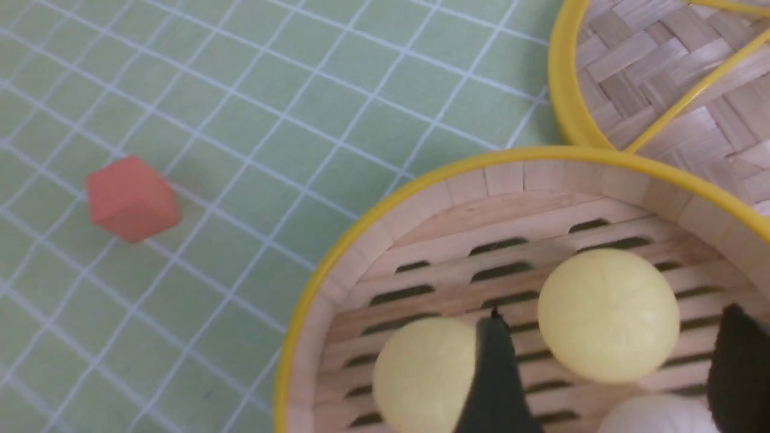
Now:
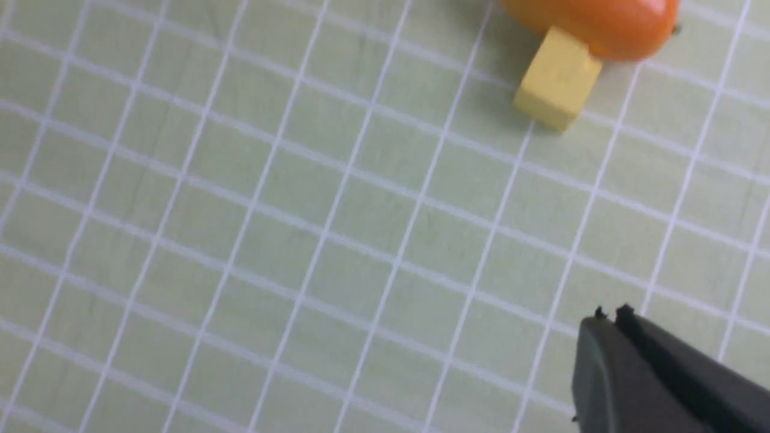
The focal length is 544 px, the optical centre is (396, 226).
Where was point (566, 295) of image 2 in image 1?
out of view
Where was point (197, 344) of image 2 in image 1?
out of view
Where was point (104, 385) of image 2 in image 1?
out of view
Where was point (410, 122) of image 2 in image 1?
out of view
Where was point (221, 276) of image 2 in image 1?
out of view
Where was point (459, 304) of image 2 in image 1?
out of view
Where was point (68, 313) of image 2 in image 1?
out of view
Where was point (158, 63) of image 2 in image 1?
out of view
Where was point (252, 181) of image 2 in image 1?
out of view
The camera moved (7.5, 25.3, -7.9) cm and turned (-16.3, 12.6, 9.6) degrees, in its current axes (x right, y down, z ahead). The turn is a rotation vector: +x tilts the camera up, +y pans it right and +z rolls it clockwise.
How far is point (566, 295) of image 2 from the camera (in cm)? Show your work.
Match in image 1: out of view, so can't triangulate
Depth by eye ≈ 31.2 cm
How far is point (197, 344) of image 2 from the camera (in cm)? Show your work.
Match in image 1: out of view, so can't triangulate
Depth by eye ≈ 32.5 cm
